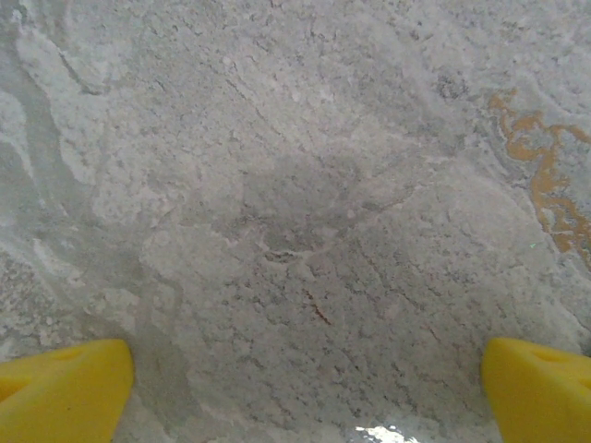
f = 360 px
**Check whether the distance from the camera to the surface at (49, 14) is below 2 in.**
nope

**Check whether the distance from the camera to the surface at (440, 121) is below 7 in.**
yep

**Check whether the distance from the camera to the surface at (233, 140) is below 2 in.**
nope

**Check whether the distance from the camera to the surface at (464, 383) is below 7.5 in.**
yep

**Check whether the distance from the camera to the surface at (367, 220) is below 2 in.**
nope

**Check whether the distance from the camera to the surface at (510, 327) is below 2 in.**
nope

